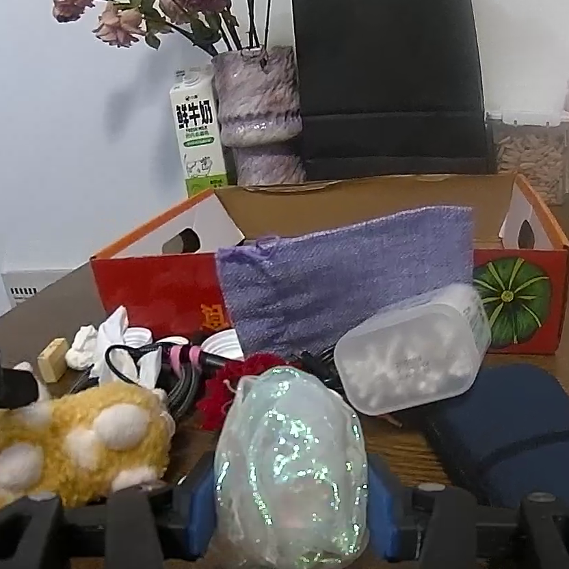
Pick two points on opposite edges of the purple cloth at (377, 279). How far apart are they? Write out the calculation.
True size ≈ 14.2 cm
Endpoints: (226, 310), (474, 260)
Size in pixels = √((474 - 226)² + (310 - 260)²) = 253 px
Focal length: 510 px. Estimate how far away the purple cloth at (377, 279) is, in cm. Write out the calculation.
Distance from the camera = focal length × true size / size in pixels = 510 × 14.2 / 253 = 28.6 cm
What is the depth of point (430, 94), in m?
0.588
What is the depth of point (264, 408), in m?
0.129
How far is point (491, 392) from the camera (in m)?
0.225
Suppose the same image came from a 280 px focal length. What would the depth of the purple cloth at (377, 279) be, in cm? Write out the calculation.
Distance from the camera = focal length × true size / size in pixels = 280 × 14.2 / 253 = 15.7 cm
